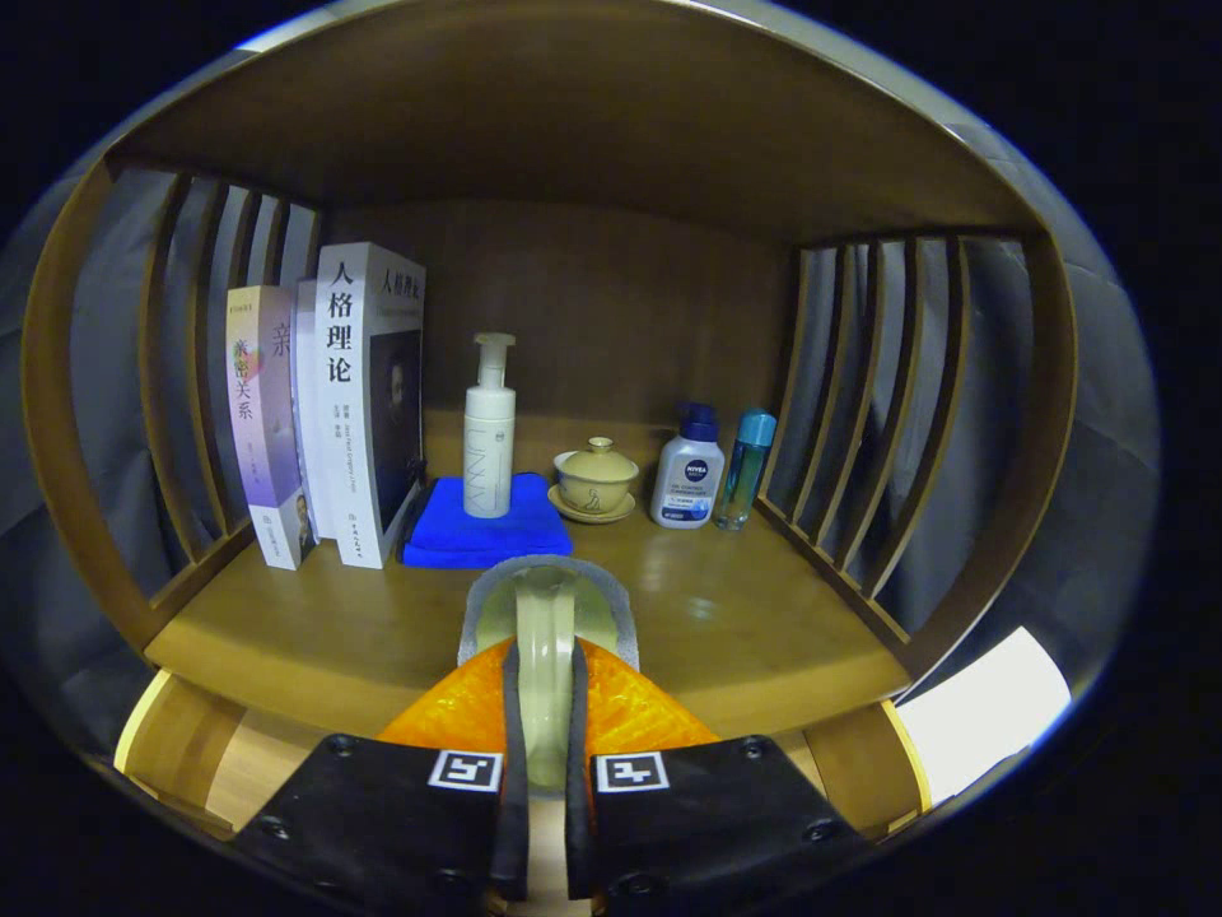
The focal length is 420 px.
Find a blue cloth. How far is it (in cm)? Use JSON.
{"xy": [460, 543], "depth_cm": 31.4}
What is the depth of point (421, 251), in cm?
35.5
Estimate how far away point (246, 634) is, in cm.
20.0
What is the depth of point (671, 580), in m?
0.319
